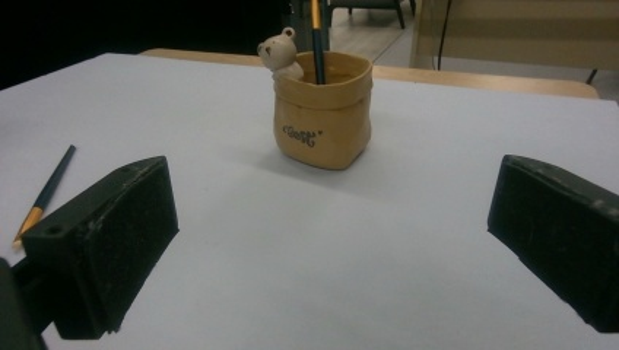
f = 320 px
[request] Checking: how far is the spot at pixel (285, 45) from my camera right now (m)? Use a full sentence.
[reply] Looking through the camera, the spot at pixel (285, 45) is about 0.230m away.
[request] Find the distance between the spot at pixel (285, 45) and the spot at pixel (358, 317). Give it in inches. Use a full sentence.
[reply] A string stretched from the spot at pixel (285, 45) to the spot at pixel (358, 317) would measure 7.3in.
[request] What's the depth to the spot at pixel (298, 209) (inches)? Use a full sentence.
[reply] In camera coordinates, the spot at pixel (298, 209) has a depth of 9.2in.
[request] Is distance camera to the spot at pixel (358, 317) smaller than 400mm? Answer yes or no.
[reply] Yes
